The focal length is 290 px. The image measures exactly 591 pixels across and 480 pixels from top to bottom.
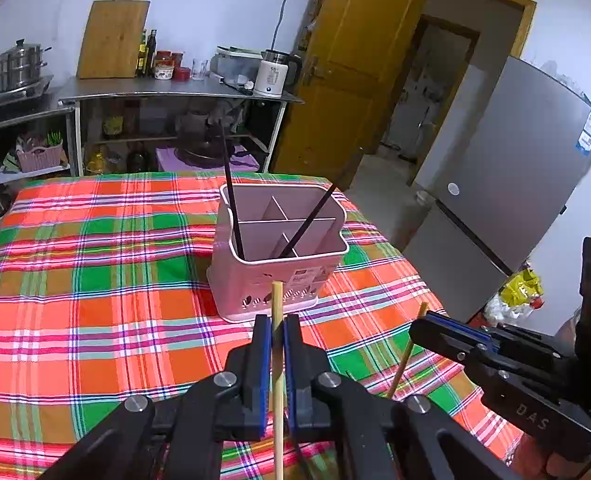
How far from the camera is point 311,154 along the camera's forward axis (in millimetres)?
1881

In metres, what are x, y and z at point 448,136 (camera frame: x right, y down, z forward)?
(1.639, -1.106, 2.615)

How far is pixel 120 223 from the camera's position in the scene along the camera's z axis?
1.315ft

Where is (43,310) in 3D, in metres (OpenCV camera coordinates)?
(-0.312, 0.086, 0.247)

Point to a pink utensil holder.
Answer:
(278, 277)

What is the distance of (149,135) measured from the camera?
4.485 feet

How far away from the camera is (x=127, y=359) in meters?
0.258

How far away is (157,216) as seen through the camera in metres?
0.437

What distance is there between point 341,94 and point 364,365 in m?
1.725

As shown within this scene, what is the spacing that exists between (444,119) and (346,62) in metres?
1.694

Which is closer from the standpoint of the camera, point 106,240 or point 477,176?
point 106,240

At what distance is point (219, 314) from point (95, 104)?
1.389 m

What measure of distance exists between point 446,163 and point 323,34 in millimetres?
2050

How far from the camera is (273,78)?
125.5 cm

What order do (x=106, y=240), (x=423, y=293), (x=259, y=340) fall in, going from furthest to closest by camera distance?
(x=423, y=293) > (x=106, y=240) > (x=259, y=340)

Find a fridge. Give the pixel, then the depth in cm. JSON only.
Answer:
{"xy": [512, 184], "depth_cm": 89.7}

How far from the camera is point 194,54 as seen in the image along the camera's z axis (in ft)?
4.323

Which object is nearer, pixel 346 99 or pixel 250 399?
pixel 250 399

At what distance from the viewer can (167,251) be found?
0.387 meters
